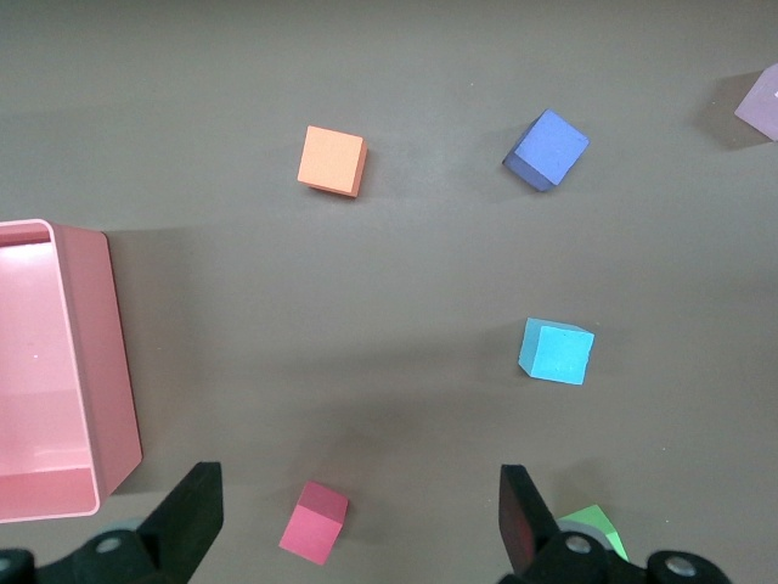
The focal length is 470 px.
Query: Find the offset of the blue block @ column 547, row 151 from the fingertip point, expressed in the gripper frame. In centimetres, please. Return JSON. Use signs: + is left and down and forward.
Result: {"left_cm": -17.3, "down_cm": -18.6, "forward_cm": 34.9}
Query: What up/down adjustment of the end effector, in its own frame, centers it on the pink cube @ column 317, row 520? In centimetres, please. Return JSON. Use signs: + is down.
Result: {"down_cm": 22.8}
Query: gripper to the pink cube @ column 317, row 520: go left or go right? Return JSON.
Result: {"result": "left"}
